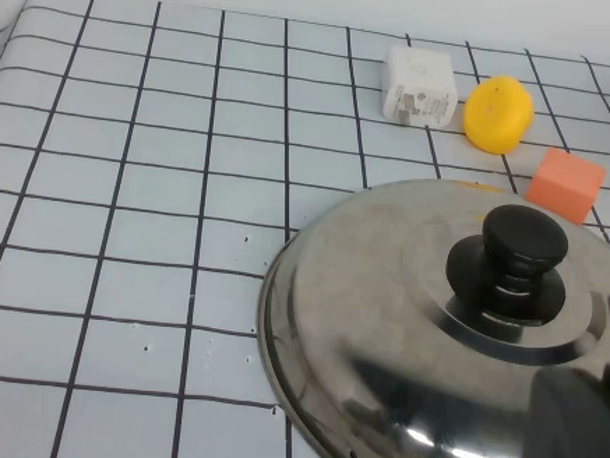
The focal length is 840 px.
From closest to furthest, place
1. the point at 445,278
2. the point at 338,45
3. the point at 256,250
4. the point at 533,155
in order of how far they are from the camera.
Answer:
the point at 445,278 → the point at 256,250 → the point at 533,155 → the point at 338,45

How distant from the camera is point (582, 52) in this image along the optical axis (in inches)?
27.93

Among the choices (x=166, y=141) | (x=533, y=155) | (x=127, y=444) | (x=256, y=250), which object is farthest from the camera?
(x=533, y=155)

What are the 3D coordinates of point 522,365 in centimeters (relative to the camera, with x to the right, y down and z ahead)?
(9.1, 5.7, 35.9)

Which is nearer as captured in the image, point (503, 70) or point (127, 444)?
point (127, 444)

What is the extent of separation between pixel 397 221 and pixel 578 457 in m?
0.336

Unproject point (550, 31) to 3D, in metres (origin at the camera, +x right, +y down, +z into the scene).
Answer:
(0.199, -0.161, 0.696)

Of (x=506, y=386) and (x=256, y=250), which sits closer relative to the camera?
(x=506, y=386)

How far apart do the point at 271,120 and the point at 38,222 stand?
17.6cm

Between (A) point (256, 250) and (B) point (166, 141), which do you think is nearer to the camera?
(A) point (256, 250)

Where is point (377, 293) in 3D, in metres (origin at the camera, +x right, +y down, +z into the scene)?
(0.033, 0.029, 0.381)

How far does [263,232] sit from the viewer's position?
1.508 ft

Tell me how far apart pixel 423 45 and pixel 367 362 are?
38.1cm

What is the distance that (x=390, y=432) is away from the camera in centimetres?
34.3

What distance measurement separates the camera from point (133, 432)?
34.8cm

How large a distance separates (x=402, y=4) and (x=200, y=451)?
0.437m

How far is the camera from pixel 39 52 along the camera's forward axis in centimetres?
56.0

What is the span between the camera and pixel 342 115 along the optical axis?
0.565 m

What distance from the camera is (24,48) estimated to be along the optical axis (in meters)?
0.561

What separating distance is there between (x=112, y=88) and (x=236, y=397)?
25.7 centimetres

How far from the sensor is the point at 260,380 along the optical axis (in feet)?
1.249

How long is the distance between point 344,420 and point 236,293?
96mm

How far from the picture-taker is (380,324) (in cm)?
36.8
